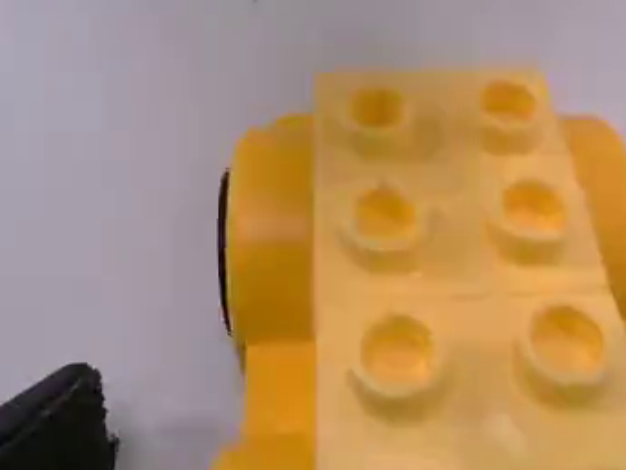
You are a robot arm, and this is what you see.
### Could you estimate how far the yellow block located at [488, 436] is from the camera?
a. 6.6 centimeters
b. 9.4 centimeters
a. 6.6 centimeters

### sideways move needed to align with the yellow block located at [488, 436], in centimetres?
0.8 centimeters right

